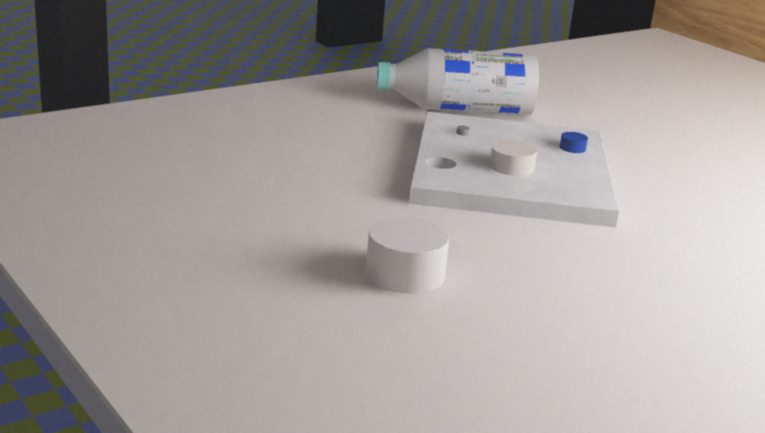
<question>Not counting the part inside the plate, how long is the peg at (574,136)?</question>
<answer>1.3 cm</answer>
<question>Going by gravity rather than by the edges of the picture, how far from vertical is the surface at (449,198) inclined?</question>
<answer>0 degrees</answer>
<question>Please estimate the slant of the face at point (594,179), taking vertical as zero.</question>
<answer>90 degrees</answer>
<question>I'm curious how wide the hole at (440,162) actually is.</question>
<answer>2.9 cm</answer>
